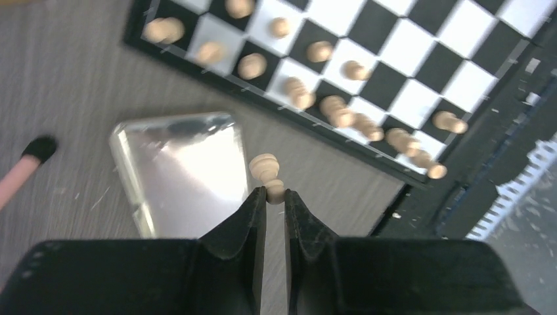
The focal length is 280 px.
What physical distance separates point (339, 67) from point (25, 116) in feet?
0.958

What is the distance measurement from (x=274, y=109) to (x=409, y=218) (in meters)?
0.209

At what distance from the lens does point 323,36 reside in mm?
231

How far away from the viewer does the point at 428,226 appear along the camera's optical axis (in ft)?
1.105

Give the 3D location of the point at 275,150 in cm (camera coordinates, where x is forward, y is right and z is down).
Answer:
(29.1, -0.3, -0.8)

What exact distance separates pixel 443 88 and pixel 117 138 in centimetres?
30.9

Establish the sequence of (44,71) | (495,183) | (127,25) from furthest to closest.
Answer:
(495,183)
(44,71)
(127,25)

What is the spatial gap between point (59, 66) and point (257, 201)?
247mm

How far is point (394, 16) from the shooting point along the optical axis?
8.97 inches

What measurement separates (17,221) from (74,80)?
18.0 cm

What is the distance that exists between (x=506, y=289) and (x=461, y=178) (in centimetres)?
33.7

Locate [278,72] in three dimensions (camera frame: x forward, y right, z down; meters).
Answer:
(0.240, 0.000, -0.072)

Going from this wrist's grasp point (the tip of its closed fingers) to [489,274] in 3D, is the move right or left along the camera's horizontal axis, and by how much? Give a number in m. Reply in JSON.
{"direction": "right", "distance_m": 0.027}

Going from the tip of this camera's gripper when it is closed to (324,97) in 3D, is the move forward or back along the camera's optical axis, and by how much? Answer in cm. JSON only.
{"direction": "forward", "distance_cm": 10.1}

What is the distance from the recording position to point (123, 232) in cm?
32.0

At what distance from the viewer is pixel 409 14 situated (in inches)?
8.96

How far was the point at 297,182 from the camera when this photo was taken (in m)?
0.307

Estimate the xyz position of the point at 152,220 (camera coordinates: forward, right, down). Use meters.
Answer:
(0.315, -0.140, 0.069)

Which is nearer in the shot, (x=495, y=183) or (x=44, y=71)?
(x=44, y=71)

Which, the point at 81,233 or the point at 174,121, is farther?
the point at 81,233

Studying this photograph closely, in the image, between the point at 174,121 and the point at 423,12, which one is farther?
the point at 174,121

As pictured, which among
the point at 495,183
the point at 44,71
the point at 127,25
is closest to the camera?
the point at 127,25

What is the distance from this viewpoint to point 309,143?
0.951 feet

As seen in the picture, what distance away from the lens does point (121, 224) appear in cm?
31.5

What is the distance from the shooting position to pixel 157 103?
26.6 centimetres

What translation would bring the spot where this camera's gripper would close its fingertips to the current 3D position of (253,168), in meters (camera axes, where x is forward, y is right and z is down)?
(0.006, -0.011, -0.012)

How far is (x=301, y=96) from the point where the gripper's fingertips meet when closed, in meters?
0.079
